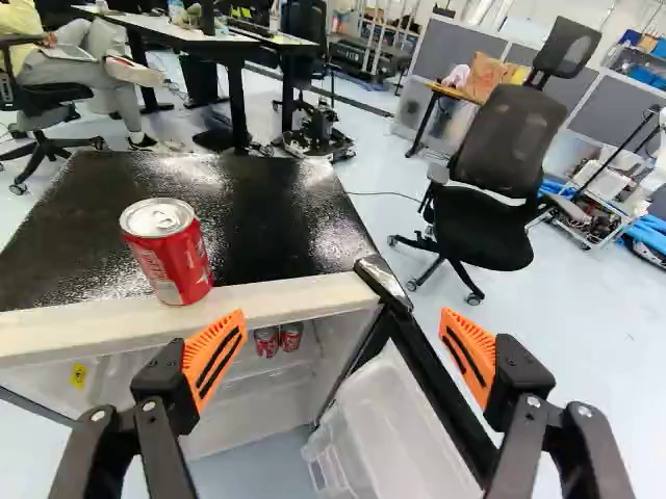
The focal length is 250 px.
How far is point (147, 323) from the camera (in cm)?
24.6
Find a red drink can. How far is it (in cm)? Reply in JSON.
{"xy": [172, 256], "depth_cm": 21.8}
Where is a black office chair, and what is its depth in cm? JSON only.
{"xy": [501, 145], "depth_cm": 117.1}
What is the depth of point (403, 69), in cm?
500.3
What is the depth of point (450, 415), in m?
0.266
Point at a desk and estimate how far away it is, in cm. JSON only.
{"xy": [187, 36], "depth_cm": 128.3}
